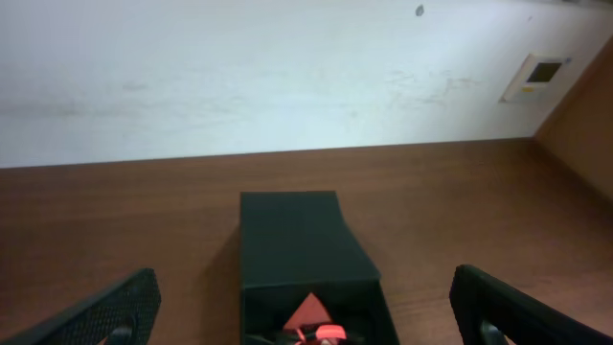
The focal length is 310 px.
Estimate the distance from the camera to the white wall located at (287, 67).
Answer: 61 cm
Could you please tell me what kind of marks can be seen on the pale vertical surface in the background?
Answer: Small dark scuffs and specks
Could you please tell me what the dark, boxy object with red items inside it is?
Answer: It is a dark box with an open front.
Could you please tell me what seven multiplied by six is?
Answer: Forty-two
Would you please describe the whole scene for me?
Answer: A dark, open-fronted box sits on a brown surface, with some red items visible inside it. Behind it is a pale wall with a few scuffs and a small light-coloured fixture towards the right. Dark gripper fingers reach in from the lower left and lower right.
